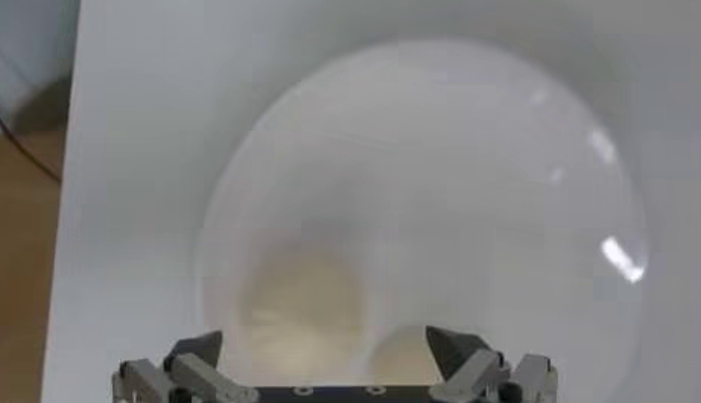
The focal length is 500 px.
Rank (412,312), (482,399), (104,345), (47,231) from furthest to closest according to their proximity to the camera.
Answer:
(47,231)
(412,312)
(104,345)
(482,399)

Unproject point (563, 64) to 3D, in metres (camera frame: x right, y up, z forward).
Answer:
(0.152, 0.098, 0.379)

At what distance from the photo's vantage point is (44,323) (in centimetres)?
100.1

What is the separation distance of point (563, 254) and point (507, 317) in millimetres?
61

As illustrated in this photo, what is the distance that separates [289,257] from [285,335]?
0.052 meters

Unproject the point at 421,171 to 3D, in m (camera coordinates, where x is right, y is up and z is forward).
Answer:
(0.048, 0.020, 0.349)

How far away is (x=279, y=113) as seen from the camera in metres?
0.311

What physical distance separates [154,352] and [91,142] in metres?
0.142

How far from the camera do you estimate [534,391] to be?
0.530ft

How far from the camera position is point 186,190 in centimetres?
32.0

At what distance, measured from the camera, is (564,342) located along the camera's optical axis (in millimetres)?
377

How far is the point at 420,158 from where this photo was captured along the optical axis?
0.348 meters

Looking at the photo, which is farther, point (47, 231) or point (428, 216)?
point (47, 231)

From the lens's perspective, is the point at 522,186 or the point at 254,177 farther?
the point at 522,186

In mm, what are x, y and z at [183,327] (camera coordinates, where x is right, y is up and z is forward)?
(-111, -84, 321)

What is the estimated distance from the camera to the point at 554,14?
1.234 ft

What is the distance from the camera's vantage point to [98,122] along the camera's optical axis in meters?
0.307

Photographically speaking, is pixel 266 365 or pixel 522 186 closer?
pixel 266 365

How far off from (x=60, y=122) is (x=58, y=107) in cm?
3.4

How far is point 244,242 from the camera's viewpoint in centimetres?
31.8

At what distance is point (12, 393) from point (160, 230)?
0.975m

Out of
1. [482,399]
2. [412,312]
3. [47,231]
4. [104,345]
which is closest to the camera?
[482,399]

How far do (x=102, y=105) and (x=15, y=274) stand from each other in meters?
0.897
